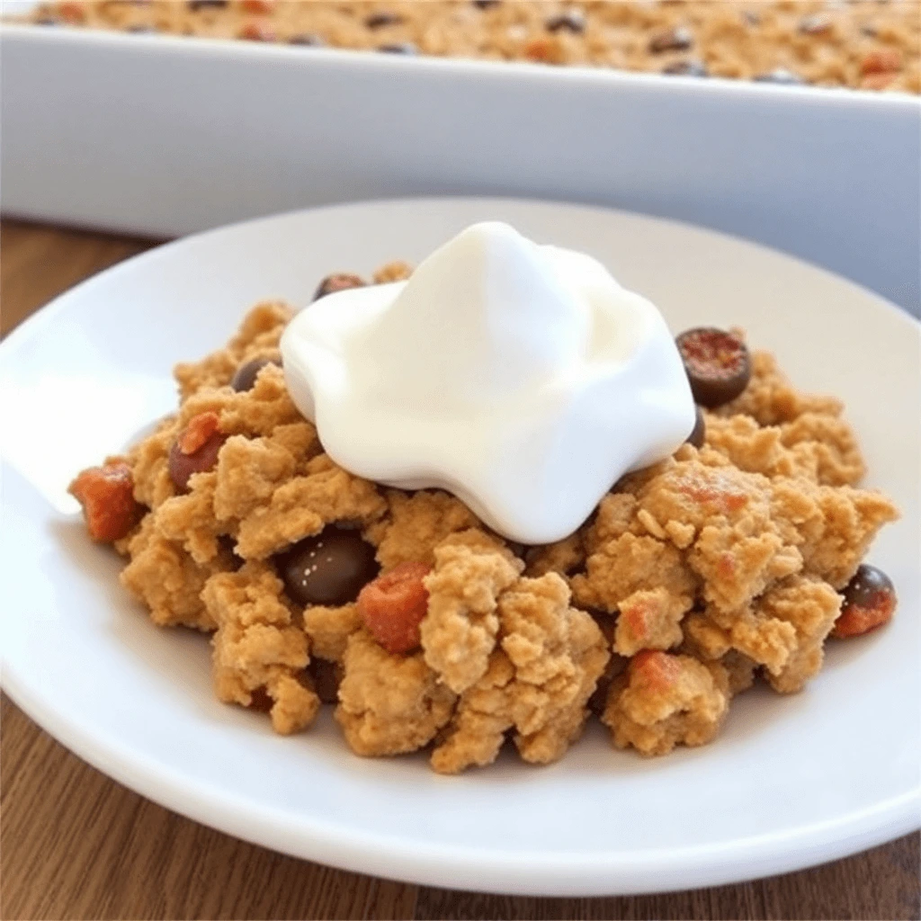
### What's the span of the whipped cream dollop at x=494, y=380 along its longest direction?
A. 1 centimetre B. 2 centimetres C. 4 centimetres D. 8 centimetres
D.

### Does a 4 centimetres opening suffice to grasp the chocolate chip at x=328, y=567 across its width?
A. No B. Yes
B.

